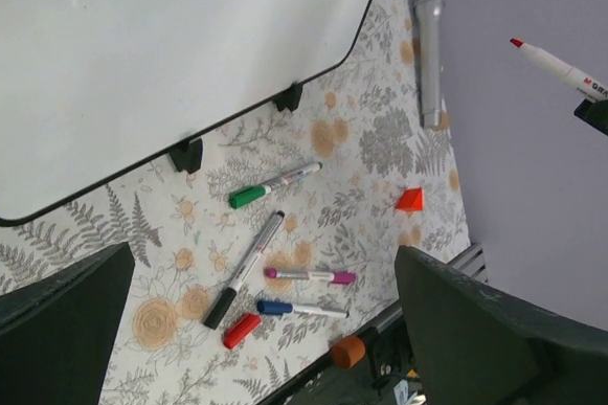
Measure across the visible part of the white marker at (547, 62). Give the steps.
True size: about 6.0 cm
Opposite edges: (511, 40), (607, 98)
Size in the image = sqrt((607 - 511)^2 + (98 - 40)^2) = 112 px
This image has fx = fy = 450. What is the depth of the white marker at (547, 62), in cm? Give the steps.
Depth = focal length * true size / size in the image = 450 * 6.0 / 112 = 24.1 cm
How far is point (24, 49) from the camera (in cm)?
21.5
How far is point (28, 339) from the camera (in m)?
0.09
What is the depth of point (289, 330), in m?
0.47
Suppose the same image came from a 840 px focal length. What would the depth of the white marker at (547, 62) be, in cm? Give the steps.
Depth = focal length * true size / size in the image = 840 * 6.0 / 112 = 45.0 cm
